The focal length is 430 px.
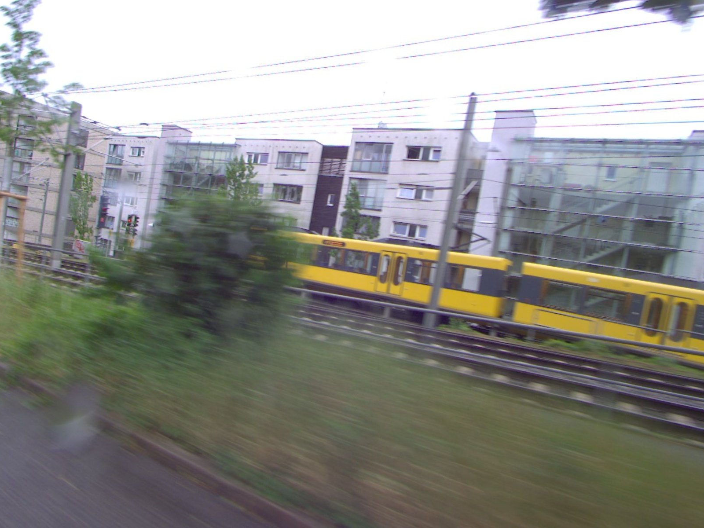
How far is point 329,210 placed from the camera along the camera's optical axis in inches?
1438

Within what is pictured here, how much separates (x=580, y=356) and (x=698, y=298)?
7731 mm

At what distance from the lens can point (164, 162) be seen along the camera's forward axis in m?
44.7

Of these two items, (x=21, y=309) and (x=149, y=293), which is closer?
(x=149, y=293)

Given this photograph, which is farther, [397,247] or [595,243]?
[595,243]

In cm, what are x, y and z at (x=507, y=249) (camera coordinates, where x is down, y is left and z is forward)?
(-87, -974, 2784)

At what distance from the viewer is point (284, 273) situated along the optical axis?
14.0ft

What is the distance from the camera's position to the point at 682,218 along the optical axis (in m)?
24.2

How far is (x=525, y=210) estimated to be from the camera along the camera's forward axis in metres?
27.4

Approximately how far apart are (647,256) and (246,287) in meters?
29.4

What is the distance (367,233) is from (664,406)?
2499 cm

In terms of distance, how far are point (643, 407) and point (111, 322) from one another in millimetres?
7925

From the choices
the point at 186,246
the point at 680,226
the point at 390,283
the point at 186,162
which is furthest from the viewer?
the point at 186,162

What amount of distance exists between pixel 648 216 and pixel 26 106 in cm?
3130

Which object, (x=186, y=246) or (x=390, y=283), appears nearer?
(x=186, y=246)

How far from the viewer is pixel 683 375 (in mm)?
10461

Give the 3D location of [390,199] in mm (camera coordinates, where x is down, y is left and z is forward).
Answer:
(-4637, -2813, 32621)

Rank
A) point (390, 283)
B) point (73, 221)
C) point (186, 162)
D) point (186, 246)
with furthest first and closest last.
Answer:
1. point (73, 221)
2. point (186, 162)
3. point (390, 283)
4. point (186, 246)

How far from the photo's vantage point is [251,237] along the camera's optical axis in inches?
161

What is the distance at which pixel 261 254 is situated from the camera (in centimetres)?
434

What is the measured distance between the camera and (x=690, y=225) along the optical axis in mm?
24114

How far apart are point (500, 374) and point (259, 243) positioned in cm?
602

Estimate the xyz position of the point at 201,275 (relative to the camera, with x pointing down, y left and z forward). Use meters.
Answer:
(0.10, 1.38, 3.91)
